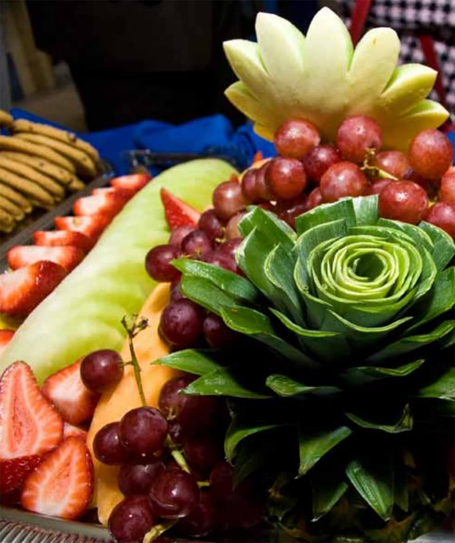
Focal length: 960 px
How far back from the lens is the cantaloupe slice near (129, 396)?
Roughly 50.3 cm from the viewpoint.
how far away is the red grape near (173, 494) from the cantaloupe slice near (129, 396)
About 7.9 cm.
Please report the distance between the lens and the green leaf near (264, 334).
I'd say 41.5 cm.
